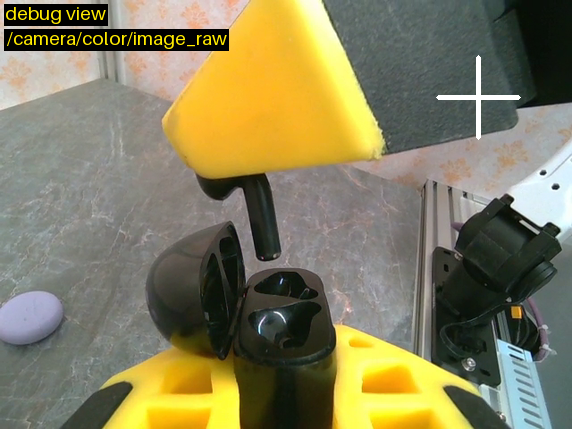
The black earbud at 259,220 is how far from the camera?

0.079 m.

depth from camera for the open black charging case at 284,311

0.076 m.

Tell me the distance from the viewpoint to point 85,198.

0.455 m.

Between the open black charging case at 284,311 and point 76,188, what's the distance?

0.483 m.

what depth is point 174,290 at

0.063 m.

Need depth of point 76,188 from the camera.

0.468 m.

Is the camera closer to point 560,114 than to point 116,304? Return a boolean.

False

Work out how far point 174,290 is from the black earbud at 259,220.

0.025 m.

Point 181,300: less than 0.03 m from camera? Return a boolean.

False

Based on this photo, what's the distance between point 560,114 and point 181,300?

0.708 m.

